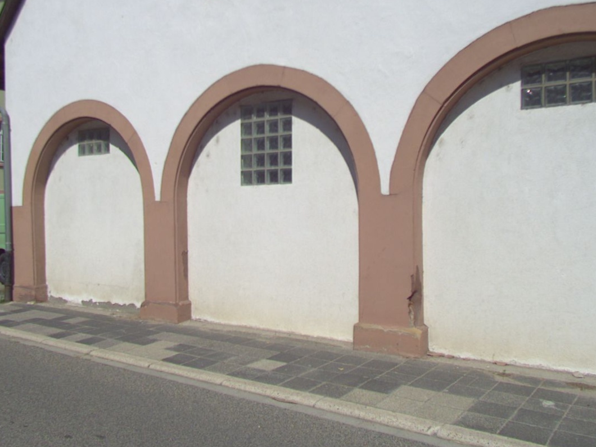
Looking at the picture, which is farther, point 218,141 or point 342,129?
point 218,141

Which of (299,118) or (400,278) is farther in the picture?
(299,118)

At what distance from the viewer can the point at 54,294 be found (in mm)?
9335

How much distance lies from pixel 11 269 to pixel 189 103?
21.8 feet

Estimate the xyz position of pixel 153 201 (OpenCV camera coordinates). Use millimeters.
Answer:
(-2029, -297, 7748)

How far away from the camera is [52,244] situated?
9.37 metres

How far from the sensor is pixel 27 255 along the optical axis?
30.8 feet

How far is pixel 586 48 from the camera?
522 centimetres

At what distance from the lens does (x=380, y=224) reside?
19.8 ft

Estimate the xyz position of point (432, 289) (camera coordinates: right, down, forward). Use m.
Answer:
(1.39, 0.67, 5.97)

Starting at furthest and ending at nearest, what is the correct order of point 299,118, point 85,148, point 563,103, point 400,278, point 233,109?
point 85,148 → point 233,109 → point 299,118 → point 400,278 → point 563,103

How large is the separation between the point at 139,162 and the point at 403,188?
394 centimetres

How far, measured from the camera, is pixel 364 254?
6.14m

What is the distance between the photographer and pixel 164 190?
764 centimetres

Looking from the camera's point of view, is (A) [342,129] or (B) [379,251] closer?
(B) [379,251]

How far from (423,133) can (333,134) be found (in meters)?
1.15

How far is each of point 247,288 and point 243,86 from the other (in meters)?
2.49

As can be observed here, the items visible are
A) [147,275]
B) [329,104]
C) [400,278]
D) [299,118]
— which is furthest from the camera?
[147,275]

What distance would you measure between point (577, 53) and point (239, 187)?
13.1 ft

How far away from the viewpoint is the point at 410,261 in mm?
5862

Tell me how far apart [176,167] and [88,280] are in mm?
2703

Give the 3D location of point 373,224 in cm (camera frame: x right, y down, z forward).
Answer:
(80, 1, 608)

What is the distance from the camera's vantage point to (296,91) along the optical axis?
22.2 ft
